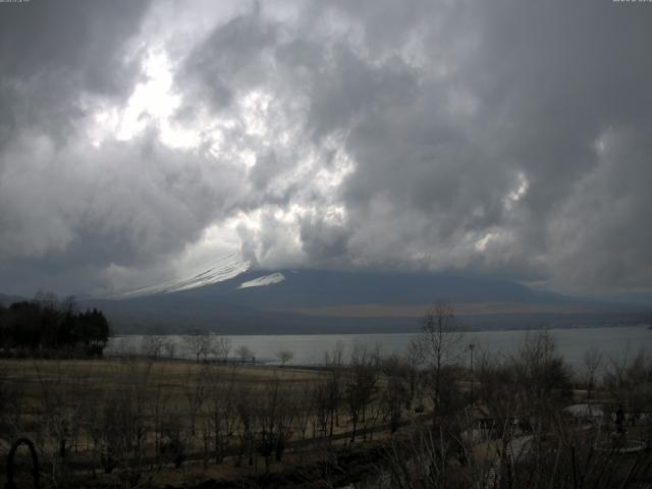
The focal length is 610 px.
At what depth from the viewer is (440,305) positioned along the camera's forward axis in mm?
70625

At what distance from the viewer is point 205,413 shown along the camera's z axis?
160 feet

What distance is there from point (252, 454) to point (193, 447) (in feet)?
13.8

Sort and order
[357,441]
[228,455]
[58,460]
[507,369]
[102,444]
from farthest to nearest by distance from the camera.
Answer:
1. [507,369]
2. [357,441]
3. [228,455]
4. [102,444]
5. [58,460]

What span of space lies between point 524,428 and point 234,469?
18.3m

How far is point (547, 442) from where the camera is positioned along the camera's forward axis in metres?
13.7

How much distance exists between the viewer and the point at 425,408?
223 ft

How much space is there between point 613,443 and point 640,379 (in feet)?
172

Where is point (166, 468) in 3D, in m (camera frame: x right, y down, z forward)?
(-9.67, 13.57, 36.88)

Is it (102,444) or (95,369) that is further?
(95,369)

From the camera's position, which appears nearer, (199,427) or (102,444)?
(102,444)

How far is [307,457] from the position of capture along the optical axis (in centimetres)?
4066

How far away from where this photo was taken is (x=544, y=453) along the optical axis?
10.9 metres

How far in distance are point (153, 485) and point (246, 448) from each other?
8890mm

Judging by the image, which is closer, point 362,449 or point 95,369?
point 362,449

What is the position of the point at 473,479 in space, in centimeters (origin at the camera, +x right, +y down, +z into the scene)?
(238, 379, 981)

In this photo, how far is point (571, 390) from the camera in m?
62.5

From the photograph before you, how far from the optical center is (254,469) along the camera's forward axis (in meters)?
39.0

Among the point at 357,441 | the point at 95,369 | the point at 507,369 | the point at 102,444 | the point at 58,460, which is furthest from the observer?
the point at 95,369

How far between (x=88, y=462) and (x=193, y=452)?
708cm

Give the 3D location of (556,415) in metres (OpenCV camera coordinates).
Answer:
(5.07, 3.75, 13.35)

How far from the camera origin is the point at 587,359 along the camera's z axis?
76.8m

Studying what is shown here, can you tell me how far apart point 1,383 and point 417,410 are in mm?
40047
